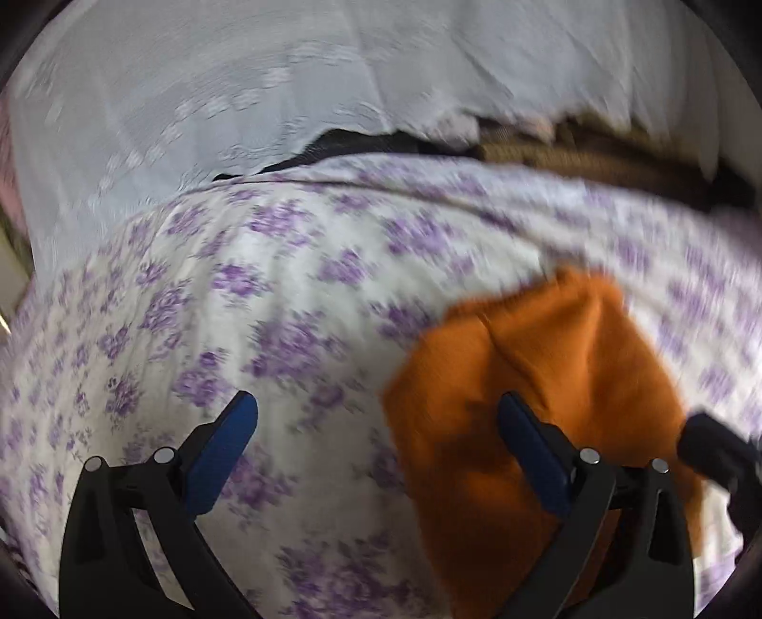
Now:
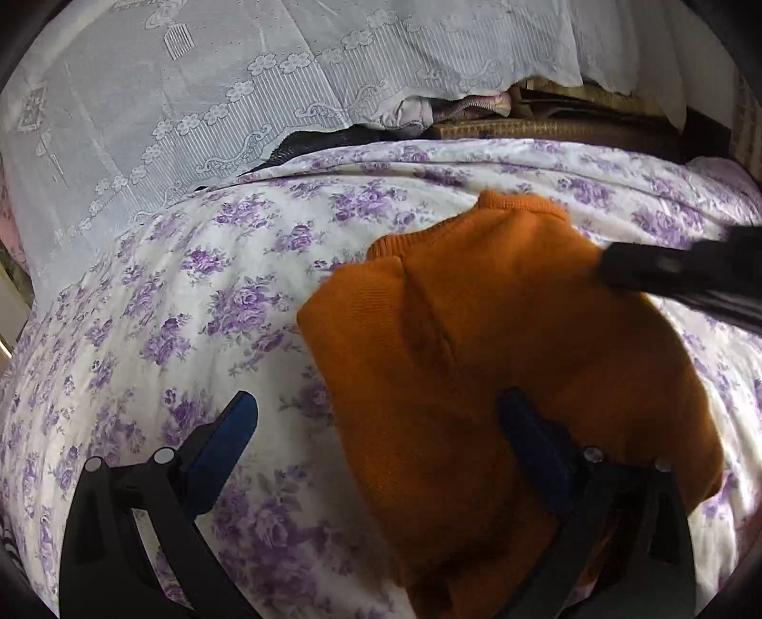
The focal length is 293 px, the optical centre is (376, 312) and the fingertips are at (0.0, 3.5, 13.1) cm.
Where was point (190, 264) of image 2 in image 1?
[223, 282]
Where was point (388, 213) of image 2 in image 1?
[444, 253]
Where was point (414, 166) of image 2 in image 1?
[471, 201]
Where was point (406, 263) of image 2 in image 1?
[492, 332]
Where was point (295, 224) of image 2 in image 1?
[341, 248]
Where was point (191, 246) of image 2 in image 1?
[222, 258]
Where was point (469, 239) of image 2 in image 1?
[548, 314]
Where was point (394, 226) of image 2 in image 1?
[451, 271]
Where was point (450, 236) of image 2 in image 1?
[531, 310]
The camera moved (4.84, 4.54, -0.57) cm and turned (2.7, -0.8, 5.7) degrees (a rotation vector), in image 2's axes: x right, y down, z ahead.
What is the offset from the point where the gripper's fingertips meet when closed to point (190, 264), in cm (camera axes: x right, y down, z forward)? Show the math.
Same point in image 1: (223, 282)
Lens distortion: too large to triangulate
Depth by eye ≈ 24.5 cm
Right of the camera ≈ -18.4 cm
Down from the camera ≈ -4.7 cm
Offset = (right, down, depth) − fingertips = (-18.4, -4.7, 24.5) − (0.0, 3.5, 13.1) = (-18.4, -8.2, 11.4) cm
Between the fingers? no
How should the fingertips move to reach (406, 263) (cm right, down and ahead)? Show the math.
Same point in image 1: (492, 332)
Lens distortion: small
Without the rotation = (492, 332) rotated by (-2.7, 0.8, -5.7) degrees = (499, 334)
Parallax in x = 499 − 406 = 93 px
Pixels from centre = 499 − 376 = 123 px
Depth = (focal length × move right − pixels from centre × move ahead) / parallax = (293 × 4.84 − 123 × (-0.57)) / 93 = (1418.12 − (-70.11)) / 93 = 1488.23 / 93 = 16.0 cm
Right of the camera = (x − centre x) × depth / focal length = (406 − 376) × 16.0 / 293 = 1.6 cm
Down from the camera = (y − centre y) × depth / focal length = (263 − 312) × 16.0 / 293 = -2.7 cm
Offset = (right, down, depth) − fingertips = (1.6, -2.7, 16.0) − (0.0, 3.5, 13.1) = (1.6, -6.2, 2.9) cm
Between the fingers? no
